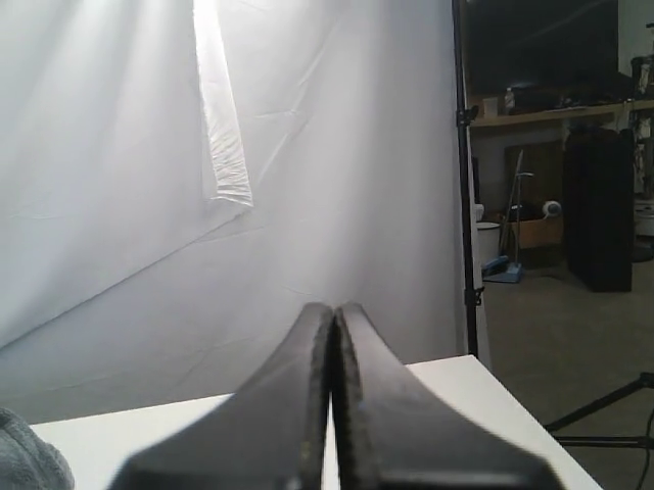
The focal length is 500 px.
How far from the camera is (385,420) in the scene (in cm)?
6.7

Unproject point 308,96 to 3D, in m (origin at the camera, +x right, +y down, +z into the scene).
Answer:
(-0.040, -0.289, 1.133)

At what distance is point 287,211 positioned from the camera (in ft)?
3.805

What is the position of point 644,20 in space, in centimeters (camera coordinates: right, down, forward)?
(224.3, -144.0, 357.4)

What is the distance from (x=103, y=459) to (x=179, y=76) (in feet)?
2.518

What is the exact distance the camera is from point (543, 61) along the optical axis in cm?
354.8

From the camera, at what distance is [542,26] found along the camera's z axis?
3509 millimetres

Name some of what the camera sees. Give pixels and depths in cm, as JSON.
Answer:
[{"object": "white backdrop", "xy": [123, 255], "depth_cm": 110.7}]

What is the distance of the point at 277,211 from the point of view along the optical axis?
115.7 centimetres

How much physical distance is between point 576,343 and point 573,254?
1.032m

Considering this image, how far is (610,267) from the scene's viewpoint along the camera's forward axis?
2.898m

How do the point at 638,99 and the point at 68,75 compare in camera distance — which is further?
the point at 638,99

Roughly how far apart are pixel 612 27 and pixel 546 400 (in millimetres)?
2886

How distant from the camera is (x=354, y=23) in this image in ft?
3.708

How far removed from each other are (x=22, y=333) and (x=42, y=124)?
0.449 m

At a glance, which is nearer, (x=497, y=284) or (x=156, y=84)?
(x=156, y=84)

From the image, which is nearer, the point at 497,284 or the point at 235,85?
the point at 235,85

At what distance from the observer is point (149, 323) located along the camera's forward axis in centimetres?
114.5
